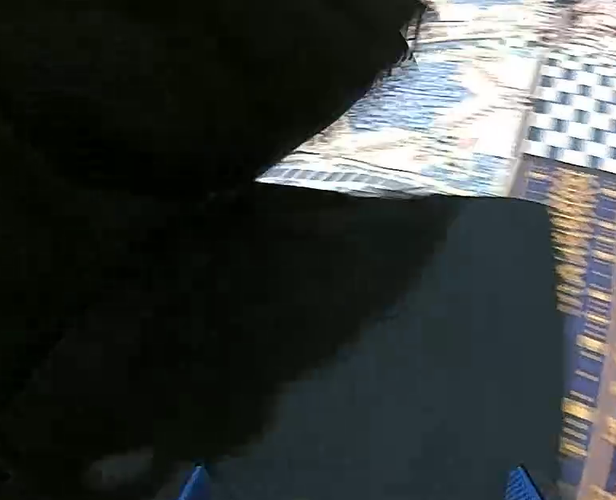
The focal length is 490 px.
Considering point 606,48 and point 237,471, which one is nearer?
point 237,471

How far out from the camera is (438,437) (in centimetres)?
14.7

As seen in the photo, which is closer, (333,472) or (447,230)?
(333,472)

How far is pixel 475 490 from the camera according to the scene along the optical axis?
5.15 inches

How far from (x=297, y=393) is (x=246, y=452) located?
2.8cm

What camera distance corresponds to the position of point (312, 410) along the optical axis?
0.162 m

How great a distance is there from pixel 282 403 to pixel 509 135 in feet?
0.860

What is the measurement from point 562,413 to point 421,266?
0.085 meters

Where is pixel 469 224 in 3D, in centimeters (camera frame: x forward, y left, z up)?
(22.3, -7.5, 1.4)

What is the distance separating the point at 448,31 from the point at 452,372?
0.529m

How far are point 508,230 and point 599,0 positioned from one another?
458mm

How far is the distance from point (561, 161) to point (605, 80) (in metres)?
0.102

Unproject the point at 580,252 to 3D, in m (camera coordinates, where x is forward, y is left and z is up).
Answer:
(0.235, -0.144, 0.004)

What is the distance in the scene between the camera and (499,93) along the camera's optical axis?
353 mm

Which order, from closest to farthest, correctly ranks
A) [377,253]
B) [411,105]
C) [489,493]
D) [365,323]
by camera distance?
[489,493] < [365,323] < [377,253] < [411,105]

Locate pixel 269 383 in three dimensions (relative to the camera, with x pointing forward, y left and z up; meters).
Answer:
(0.173, 0.014, -0.048)

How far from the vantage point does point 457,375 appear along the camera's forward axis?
16.5 cm

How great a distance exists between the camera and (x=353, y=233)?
228 millimetres

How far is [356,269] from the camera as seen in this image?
21.0 centimetres

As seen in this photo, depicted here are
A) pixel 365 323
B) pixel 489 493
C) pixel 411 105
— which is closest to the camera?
pixel 489 493

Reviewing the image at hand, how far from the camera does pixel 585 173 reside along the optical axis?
11.54 inches

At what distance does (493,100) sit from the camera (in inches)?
13.80
